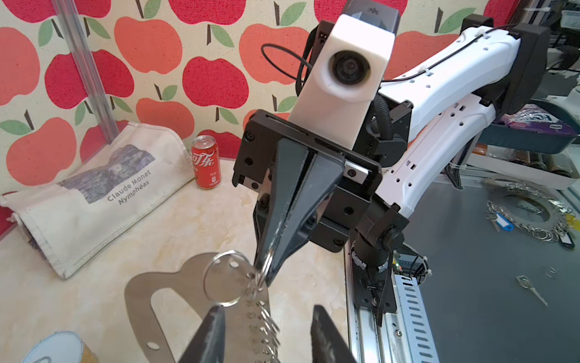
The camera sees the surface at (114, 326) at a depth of 429 mm.
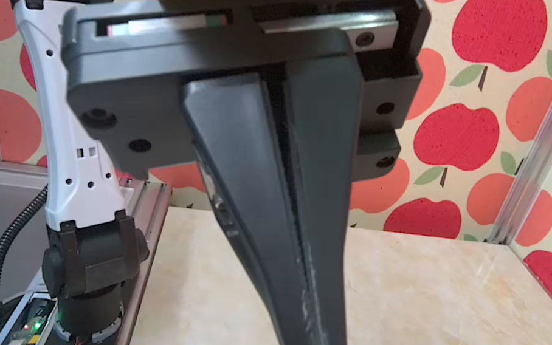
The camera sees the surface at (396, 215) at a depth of 862 mm.
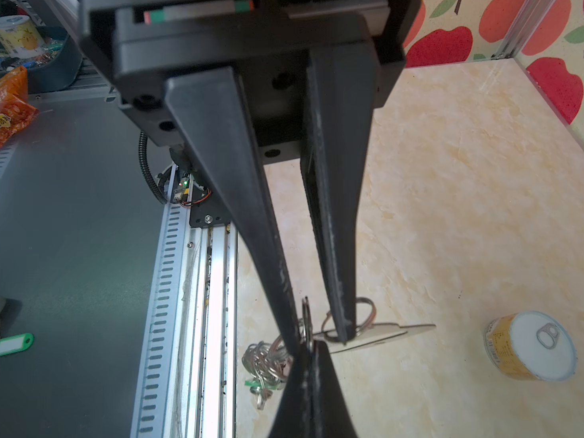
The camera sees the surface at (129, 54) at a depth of 72 mm.
